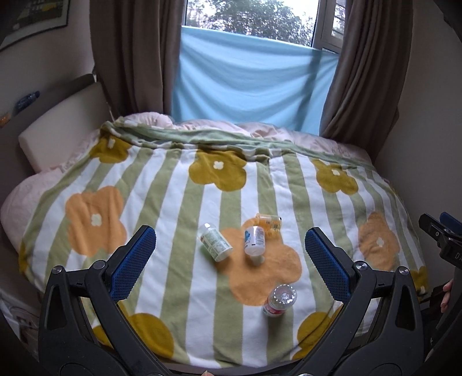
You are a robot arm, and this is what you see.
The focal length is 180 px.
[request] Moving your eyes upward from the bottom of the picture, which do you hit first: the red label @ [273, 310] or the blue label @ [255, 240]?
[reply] the red label
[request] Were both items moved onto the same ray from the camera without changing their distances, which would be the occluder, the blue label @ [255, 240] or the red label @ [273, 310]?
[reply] the red label
